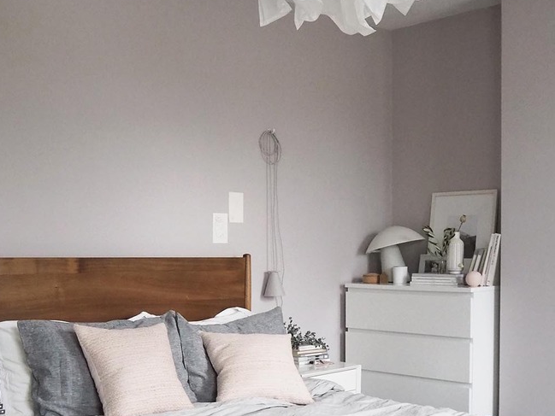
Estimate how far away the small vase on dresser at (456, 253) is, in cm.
465.2
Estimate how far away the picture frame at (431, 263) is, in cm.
497.7
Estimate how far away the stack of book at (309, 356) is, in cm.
437.5
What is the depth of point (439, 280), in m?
4.633
